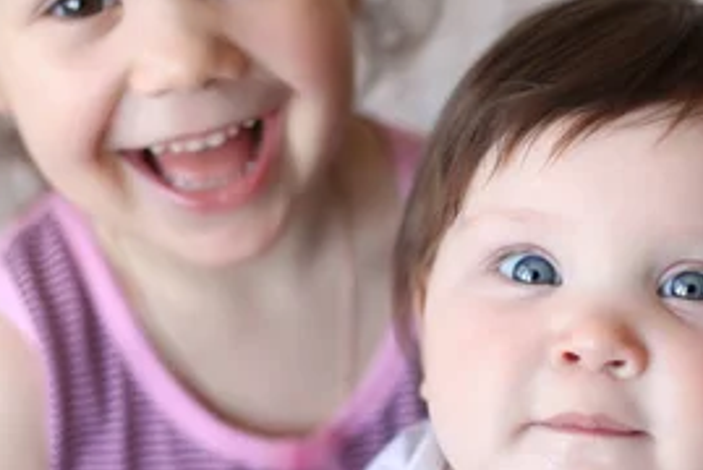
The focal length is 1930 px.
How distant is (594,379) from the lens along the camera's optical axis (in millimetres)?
627

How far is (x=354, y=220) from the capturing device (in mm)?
966

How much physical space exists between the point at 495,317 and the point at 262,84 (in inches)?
8.4

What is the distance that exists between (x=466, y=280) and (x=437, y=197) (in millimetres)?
56

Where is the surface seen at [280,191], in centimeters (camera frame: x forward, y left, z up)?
(86, 3, 2)

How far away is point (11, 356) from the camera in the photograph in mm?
911

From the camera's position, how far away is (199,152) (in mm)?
850

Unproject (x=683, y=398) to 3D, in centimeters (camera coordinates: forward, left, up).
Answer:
(64, -11, -5)

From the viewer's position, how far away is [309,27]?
829mm

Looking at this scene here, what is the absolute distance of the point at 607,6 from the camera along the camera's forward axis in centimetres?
72

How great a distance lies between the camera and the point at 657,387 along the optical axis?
0.64 meters

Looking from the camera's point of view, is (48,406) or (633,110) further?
(48,406)

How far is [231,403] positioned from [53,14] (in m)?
0.22

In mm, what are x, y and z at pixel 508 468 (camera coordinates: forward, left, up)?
(653, -53, -79)

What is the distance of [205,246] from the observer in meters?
0.85

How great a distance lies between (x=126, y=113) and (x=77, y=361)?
154 millimetres

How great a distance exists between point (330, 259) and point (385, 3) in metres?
0.21

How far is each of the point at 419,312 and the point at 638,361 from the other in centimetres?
16

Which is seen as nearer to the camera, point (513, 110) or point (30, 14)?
point (513, 110)

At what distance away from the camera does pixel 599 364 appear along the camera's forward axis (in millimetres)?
626
